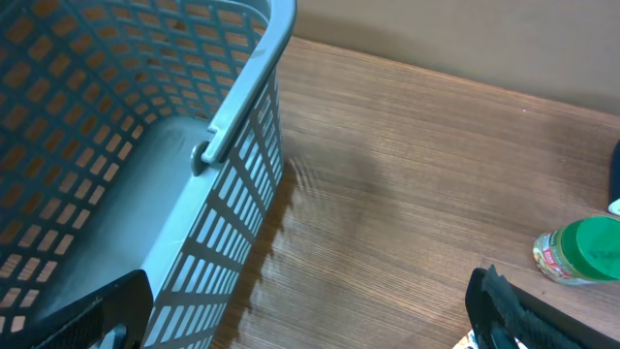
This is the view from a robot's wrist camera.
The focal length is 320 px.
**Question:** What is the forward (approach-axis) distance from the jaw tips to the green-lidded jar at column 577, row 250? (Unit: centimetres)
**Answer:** 19.0 cm

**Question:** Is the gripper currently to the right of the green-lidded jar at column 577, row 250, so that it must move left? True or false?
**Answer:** false

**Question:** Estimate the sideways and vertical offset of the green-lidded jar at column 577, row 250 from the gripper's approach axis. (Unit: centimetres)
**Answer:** right 28.2 cm, down 14.4 cm

